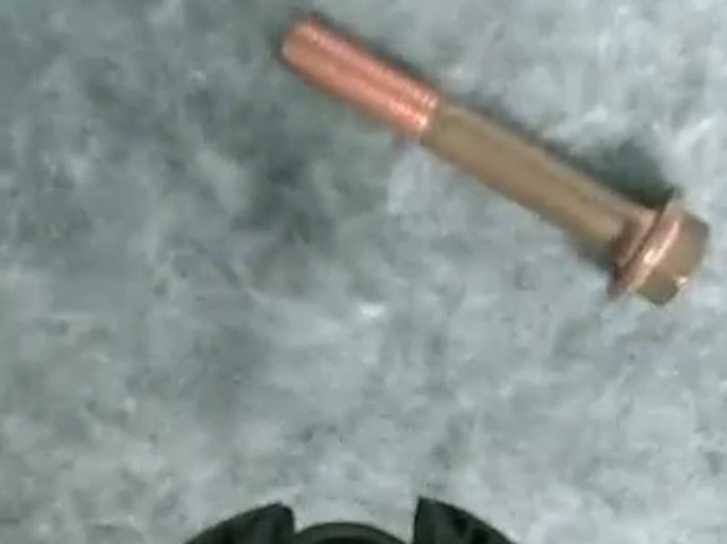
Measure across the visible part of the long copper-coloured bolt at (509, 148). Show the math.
Real span ≈ 7.5 cm
Opposite edges: (307, 14), (694, 272)
Span in the image = √((694 − 307)² + (272 − 14)²) = 465 px
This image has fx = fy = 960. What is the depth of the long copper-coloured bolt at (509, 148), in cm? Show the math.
Depth = focal length × real span / span in the image = 960 × 7.5 / 465 = 15.5 cm
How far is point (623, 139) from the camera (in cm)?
15.7
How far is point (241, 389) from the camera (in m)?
0.168
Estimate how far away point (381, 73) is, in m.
0.153
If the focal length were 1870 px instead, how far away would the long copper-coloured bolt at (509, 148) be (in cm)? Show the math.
Depth = focal length × real span / span in the image = 1870 × 7.5 / 465 = 30.2 cm
